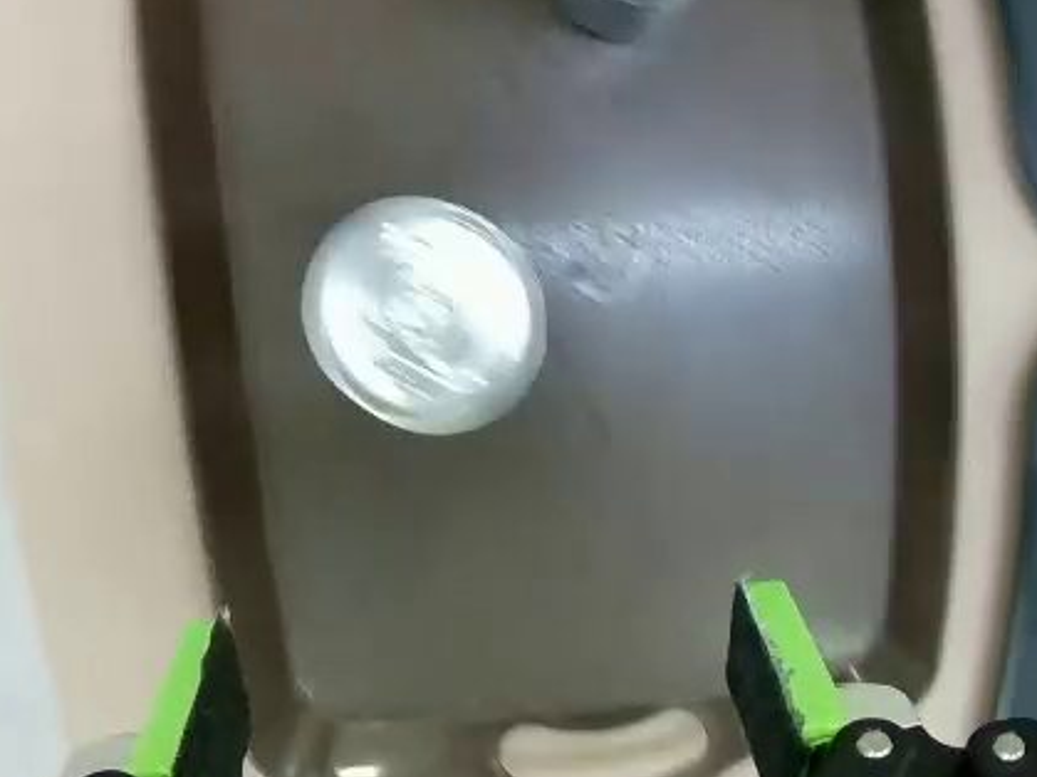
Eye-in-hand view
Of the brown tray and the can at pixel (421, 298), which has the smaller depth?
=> The can sits closer.
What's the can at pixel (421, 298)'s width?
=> 5.6 centimetres or so.
